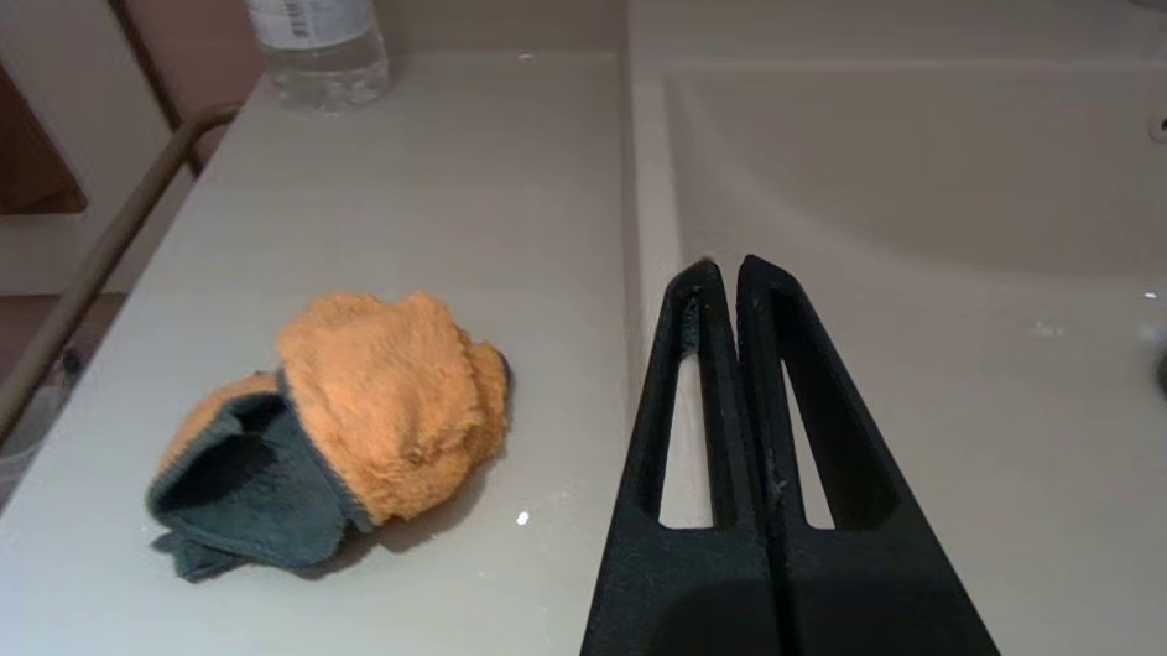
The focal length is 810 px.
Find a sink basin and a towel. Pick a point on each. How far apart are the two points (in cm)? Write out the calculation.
Sink basin: at (1050, 172), depth ≈ 43.4 cm
Towel: at (324, 448), depth ≈ 23.7 cm
Offset in the image plane ≈ 33.3 cm
Depth offset = 43.4 - 23.7 = 19.7 cm
Total distance = sqrt(offset in the image plane^2 + depth offset^2) = sqrt(33.3^2 + 19.7^2) = 38.7 cm
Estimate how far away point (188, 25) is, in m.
0.495
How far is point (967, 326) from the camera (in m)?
0.422
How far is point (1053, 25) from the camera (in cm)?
42.9
